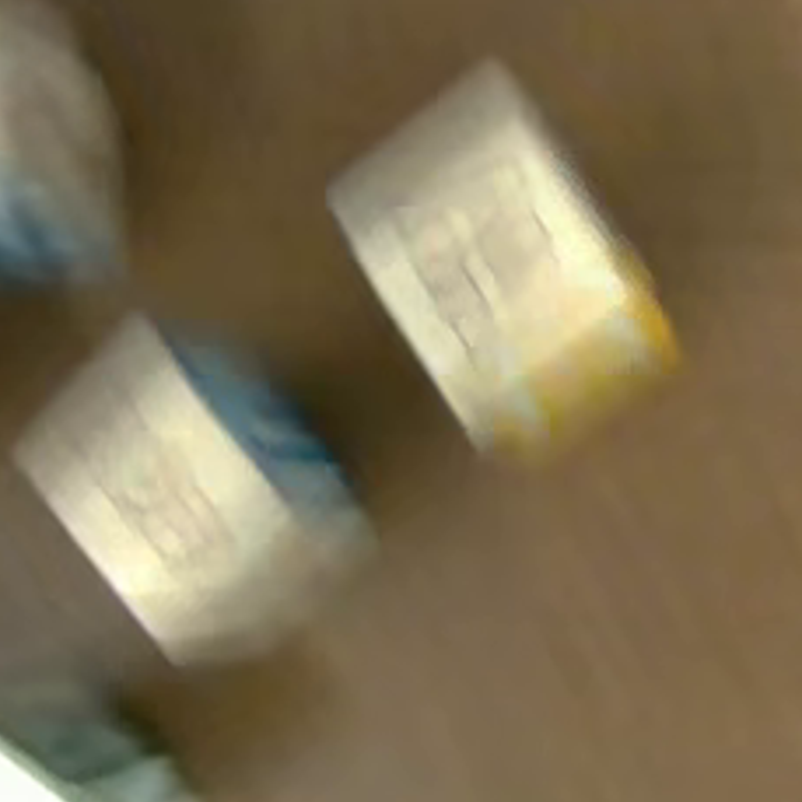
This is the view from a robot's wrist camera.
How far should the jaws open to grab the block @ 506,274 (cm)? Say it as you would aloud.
Three centimetres
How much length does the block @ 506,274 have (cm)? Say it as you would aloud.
Six centimetres
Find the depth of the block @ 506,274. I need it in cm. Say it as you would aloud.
Fifteen centimetres
